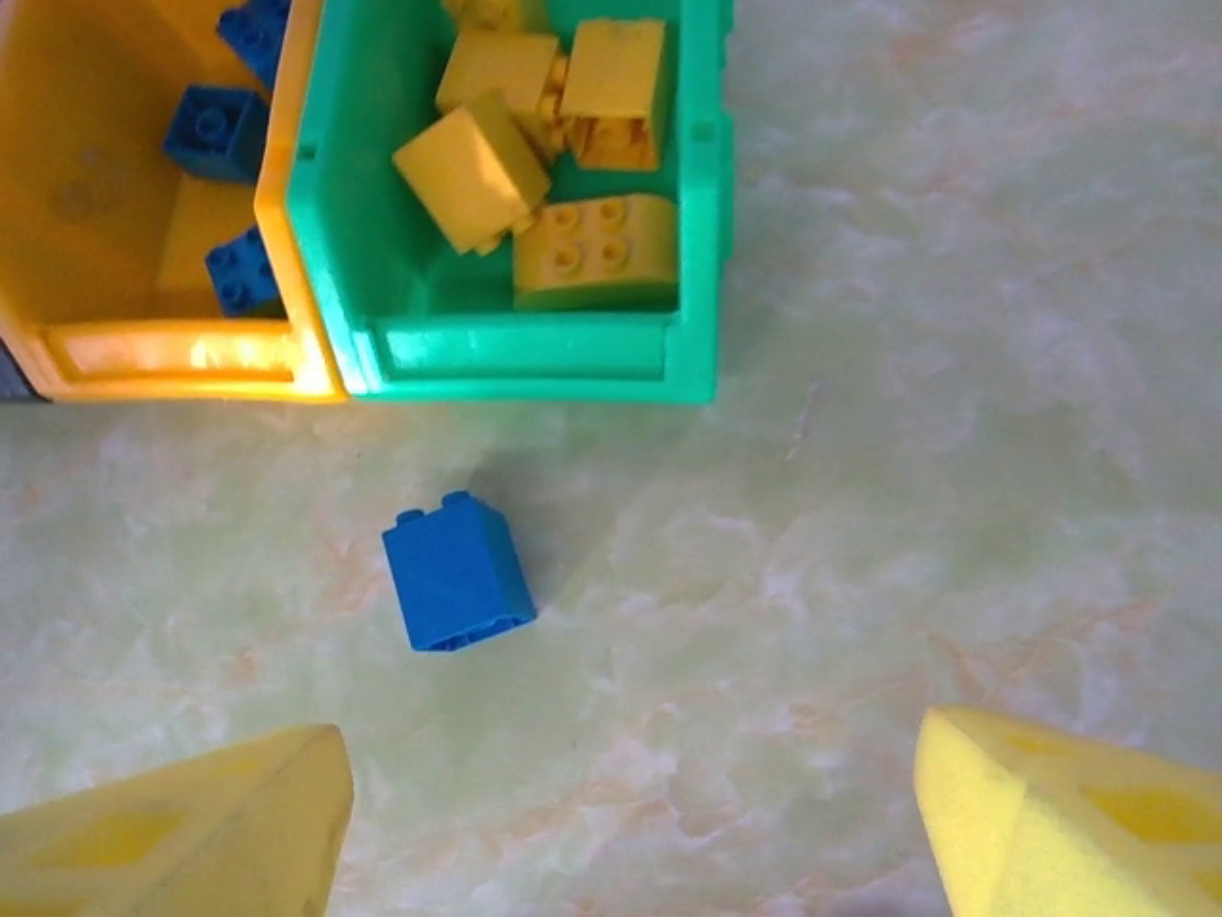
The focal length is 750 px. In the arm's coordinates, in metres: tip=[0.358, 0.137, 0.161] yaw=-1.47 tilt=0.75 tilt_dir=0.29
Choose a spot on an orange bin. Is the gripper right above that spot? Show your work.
Orange bin: at (107, 230)
Going straight down, the gripper lands at: (712, 711)
Gap right in the image ≈ -0.215 m
Gap up in the image ≈ 0.178 m
Image right, in the arm's axes = (cos(yaw), sin(yaw)) = (cos(-1.47), sin(-1.47)) = (0.101, -0.995)
Image up, in the arm's axes = (-sin(yaw), cos(yaw)) = (0.995, 0.101)
Move = gap right * image right + gap up * image up = -0.215 * (0.101, -0.995) + 0.178 * (0.995, 0.101) = (0.155, 0.232) m
Target = tip + move = (0.358, 0.137) + (0.155, 0.232) = (0.513, 0.369) m
Distance to move = sqrt(0.155^2 + 0.232^2) = 0.279 m
Lined up (within 0.02 m)? 0.279 >= 0.02, so no
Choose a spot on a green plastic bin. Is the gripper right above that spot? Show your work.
Green plastic bin: at (422, 319)
Going straight down, the gripper lands at: (712, 711)
Gap right in the image ≈ -0.079 m
Gap up in the image ≈ 0.118 m
Image right, in the arm's axes = (cos(yaw), sin(yaw)) = (cos(-1.47), sin(-1.47)) = (0.101, -0.995)
Image up, in the arm's axes = (-sin(yaw), cos(yaw)) = (0.995, 0.101)
Move = gap right * image right + gap up * image up = -0.079 * (0.101, -0.995) + 0.118 * (0.995, 0.101) = (0.109, 0.091) m
Target = tip + move = (0.358, 0.137) + (0.109, 0.091) = (0.467, 0.228) m
Distance to move = sqrt(0.109^2 + 0.091^2) = 0.142 m
Lined up (within 0.02 m)? 0.142 >= 0.02, so no
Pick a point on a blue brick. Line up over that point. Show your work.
Blue brick: at (218, 128)
Going straight down, the gripper lands at: (712, 711)
Gap right in the image ≈ -0.183 m
Gap up in the image ≈ 0.226 m
Image right, in the arm's axes = (cos(yaw), sin(yaw)) = (cos(-1.47), sin(-1.47)) = (0.101, -0.995)
Image up, in the arm's axes = (-sin(yaw), cos(yaw)) = (0.995, 0.101)
Move = gap right * image right + gap up * image up = -0.183 * (0.101, -0.995) + 0.226 * (0.995, 0.101) = (0.206, 0.205) m
Target = tip + move = (0.358, 0.137) + (0.206, 0.205) = (0.564, 0.342) m
Distance to move = sqrt(0.206^2 + 0.205^2) = 0.291 m
Already lined up (within 0.02 m)? 0.291 >= 0.02, so no
